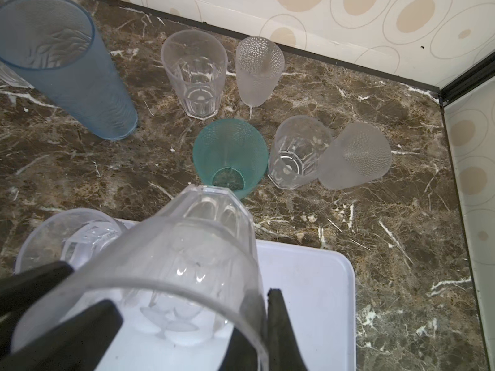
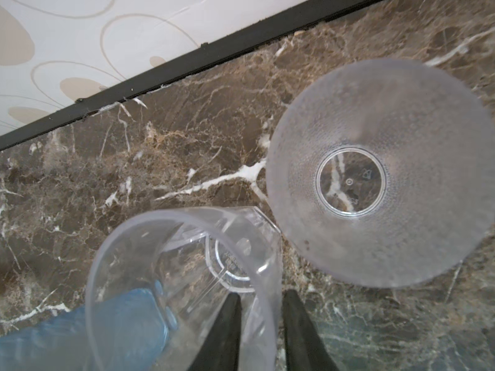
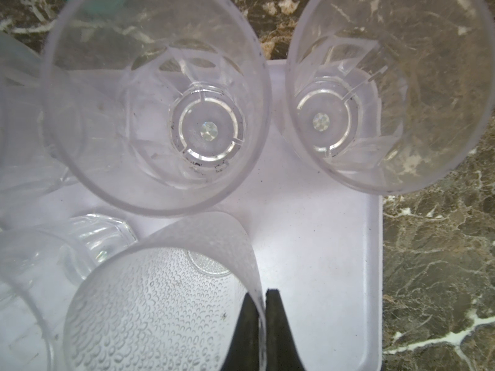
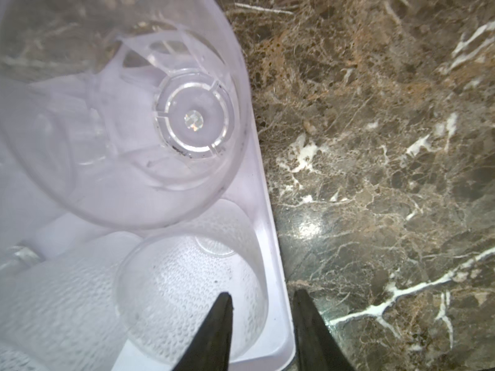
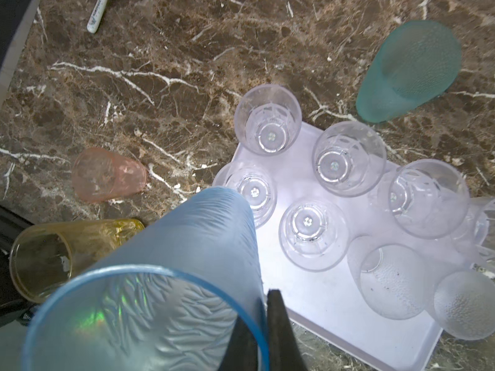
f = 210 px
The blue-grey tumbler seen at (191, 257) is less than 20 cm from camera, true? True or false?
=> True.
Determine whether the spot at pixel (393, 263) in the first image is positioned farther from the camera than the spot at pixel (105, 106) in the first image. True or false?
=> True.
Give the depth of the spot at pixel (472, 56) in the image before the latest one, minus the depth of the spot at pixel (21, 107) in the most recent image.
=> -30.5 cm.
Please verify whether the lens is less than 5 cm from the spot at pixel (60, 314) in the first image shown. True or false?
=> False.
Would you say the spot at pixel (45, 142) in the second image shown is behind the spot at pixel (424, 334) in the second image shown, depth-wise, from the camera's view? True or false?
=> True.
